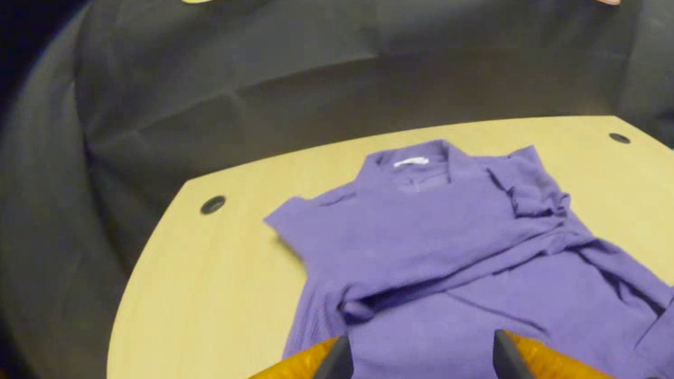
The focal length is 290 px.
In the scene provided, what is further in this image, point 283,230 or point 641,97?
point 641,97

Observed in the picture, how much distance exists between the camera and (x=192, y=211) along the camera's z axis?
1.720 ft

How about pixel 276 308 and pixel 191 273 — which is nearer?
pixel 276 308

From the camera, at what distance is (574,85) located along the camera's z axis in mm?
484

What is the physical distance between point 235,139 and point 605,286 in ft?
2.349

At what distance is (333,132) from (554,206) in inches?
18.50

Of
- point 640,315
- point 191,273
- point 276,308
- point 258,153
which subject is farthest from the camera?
point 258,153

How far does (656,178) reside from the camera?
280 mm

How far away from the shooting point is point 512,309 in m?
0.191

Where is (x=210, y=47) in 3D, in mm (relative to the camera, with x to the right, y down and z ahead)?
(-295, -344, 508)

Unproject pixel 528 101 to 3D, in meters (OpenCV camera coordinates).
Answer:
(0.419, -0.251, 0.532)

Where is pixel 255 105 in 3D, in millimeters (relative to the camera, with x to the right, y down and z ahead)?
(-186, -206, 590)

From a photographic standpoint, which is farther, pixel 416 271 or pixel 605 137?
pixel 605 137

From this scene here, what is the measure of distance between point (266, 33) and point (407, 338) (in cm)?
61.4

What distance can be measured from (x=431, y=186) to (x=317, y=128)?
0.328 m

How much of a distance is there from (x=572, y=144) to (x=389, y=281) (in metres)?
0.502

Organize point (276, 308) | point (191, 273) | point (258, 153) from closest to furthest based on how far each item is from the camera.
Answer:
point (276, 308), point (191, 273), point (258, 153)

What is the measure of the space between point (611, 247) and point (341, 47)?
22.76 inches

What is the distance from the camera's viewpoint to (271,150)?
2.127 ft

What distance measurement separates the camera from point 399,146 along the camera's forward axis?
0.543 metres

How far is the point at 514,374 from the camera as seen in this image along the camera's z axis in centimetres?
7.4

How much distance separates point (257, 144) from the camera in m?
0.643

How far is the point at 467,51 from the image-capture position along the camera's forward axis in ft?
1.577
